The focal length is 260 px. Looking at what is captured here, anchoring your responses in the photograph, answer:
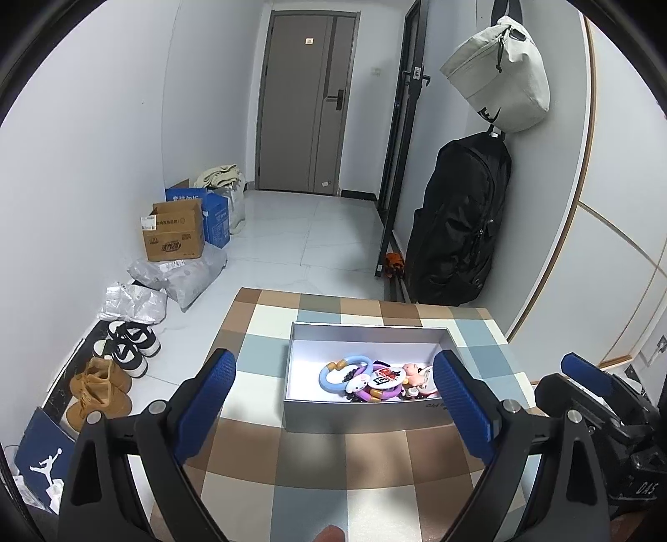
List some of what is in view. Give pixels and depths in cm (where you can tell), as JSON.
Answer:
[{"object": "grey door", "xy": [309, 104], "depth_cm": 191.6}, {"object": "pale grey bag", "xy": [500, 71]}, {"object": "black backpack", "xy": [459, 225], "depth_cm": 48.8}, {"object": "purple ring", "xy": [385, 394]}, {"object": "pale blue ring", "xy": [334, 373]}, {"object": "checked tablecloth", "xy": [317, 463], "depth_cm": 19.0}]

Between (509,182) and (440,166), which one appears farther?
(440,166)

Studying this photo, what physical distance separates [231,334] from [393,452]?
23.6 cm

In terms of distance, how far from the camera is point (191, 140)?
115.3cm

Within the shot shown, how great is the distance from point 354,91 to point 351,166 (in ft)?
2.46

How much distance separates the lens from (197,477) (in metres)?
0.15

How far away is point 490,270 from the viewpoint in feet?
1.78

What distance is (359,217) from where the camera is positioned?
197.8 cm

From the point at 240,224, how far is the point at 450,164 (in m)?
1.38

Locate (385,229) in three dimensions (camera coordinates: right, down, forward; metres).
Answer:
(0.244, -0.253, 1.149)

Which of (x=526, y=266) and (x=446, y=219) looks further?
(x=446, y=219)

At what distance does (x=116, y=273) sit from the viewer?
29.98 inches

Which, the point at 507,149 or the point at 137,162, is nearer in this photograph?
the point at 507,149

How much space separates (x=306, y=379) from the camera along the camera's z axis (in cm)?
27.0

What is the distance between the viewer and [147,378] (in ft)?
2.03

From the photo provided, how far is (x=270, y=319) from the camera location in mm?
343

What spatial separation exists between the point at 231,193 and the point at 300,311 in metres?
1.19

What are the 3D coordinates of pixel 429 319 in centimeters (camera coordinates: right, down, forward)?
(15.1, 5.6, 38.0)
